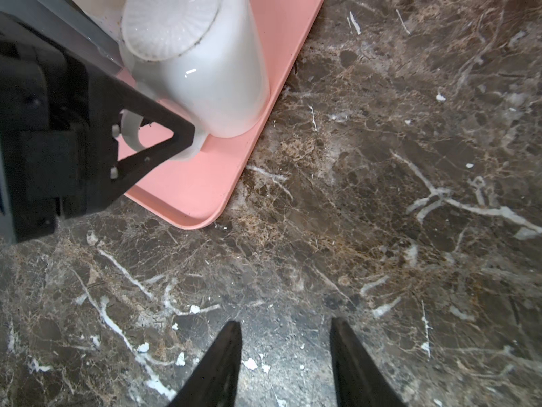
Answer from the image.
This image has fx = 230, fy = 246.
What distance is the tray at (190, 190) from the camera at? Report lengths in cm. Digits only.
Answer:
22.4
In terms of depth, which comes first from the camera: the spot at pixel (186, 200) or the mug at (214, 70)?
Answer:
mug at (214, 70)
Say how far the mug at (214, 70) is from the tray at (190, 190). Report lengths in cm. Digits only.
Answer:
11.2
Ranking the spot at pixel (350, 103) and the spot at pixel (191, 104) by distance from the camera, which comes out farther?
Answer:
spot at pixel (350, 103)
